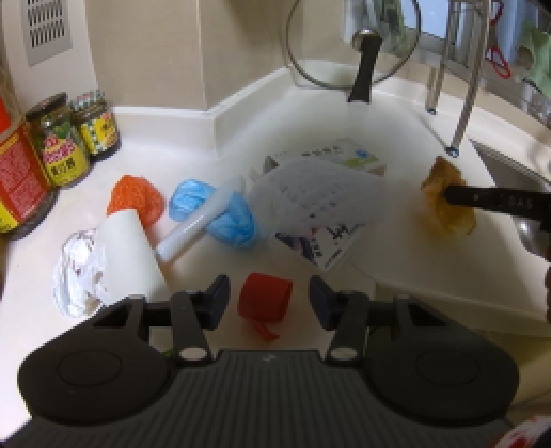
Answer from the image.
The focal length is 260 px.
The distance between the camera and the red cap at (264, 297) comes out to 15.5 cm.
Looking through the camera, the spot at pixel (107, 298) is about 14.9 cm away.
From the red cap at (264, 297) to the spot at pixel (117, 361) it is 11.1 cm.
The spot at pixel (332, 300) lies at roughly 10.4 cm from the camera.
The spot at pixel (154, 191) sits 22.6 cm from the camera.
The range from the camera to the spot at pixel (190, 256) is 21.1 cm.
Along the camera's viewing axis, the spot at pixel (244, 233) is 20.2 cm out.
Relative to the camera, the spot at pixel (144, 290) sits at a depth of 14.5 cm.
